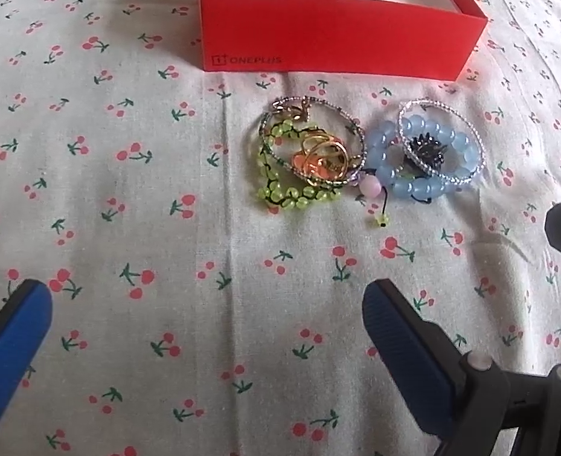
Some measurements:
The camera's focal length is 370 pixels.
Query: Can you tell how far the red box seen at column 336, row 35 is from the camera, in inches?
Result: About 7.4in
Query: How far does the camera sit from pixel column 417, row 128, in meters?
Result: About 0.209m
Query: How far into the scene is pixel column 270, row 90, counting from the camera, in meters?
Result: About 0.206m
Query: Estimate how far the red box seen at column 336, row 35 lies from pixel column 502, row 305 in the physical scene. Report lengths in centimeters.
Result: About 17.0cm
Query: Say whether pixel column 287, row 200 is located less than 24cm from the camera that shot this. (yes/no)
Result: Yes
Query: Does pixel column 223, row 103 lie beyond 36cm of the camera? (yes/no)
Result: No
